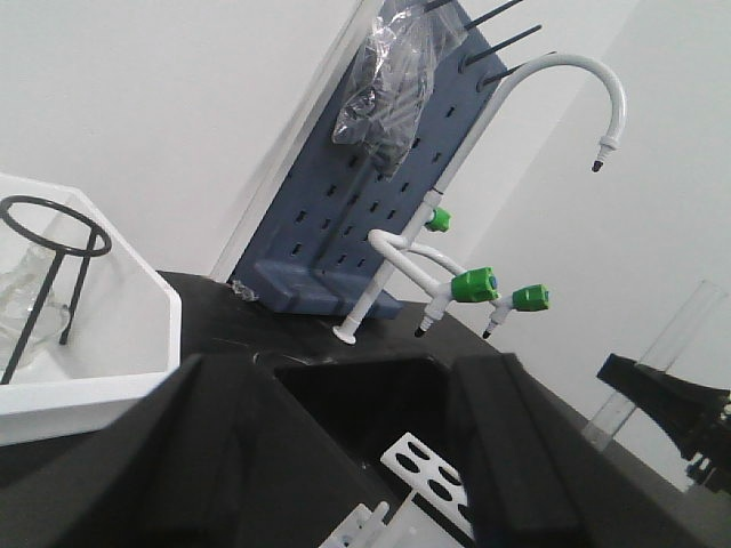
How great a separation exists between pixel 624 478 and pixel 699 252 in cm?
139.9

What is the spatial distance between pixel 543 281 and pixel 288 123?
0.911 m

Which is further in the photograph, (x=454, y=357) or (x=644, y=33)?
(x=644, y=33)

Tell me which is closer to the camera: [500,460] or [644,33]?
[500,460]

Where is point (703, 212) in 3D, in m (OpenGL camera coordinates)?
(0.795, 0.088, -1.264)

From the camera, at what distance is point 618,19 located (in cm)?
133.2

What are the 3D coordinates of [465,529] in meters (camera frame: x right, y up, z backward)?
(0.082, -0.197, -0.400)

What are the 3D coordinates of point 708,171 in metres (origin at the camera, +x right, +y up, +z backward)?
(0.808, 0.180, -1.263)

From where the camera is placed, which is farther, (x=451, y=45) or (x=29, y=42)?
(x=451, y=45)

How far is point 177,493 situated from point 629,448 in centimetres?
146.3

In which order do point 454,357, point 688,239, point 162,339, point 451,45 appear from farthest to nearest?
1. point 688,239
2. point 454,357
3. point 451,45
4. point 162,339

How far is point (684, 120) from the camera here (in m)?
1.296

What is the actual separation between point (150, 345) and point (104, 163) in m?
0.269

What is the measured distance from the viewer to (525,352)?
144.9 centimetres

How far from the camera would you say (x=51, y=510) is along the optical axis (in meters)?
0.064

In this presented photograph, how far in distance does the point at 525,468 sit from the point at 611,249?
1.416m

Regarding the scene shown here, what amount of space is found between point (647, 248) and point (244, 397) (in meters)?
1.414

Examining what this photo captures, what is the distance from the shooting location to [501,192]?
4.790ft

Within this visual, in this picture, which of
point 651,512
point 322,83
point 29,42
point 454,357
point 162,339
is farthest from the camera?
point 454,357

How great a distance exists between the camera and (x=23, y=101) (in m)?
0.528

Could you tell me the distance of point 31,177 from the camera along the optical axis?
1.883ft

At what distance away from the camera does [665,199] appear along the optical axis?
1305mm

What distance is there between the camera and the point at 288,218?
0.856 m
